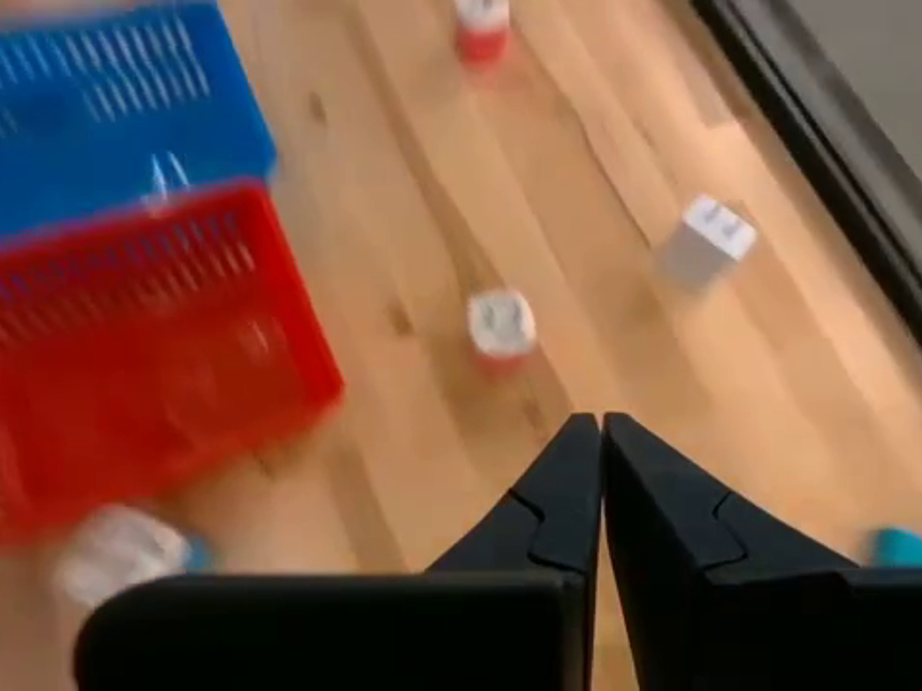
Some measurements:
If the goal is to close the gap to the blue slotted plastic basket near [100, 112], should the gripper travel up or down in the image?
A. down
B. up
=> B
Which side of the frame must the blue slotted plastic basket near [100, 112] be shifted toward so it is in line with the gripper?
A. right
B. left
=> A
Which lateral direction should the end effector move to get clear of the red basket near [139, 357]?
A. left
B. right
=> B
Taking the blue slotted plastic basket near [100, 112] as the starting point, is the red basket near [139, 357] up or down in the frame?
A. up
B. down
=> B
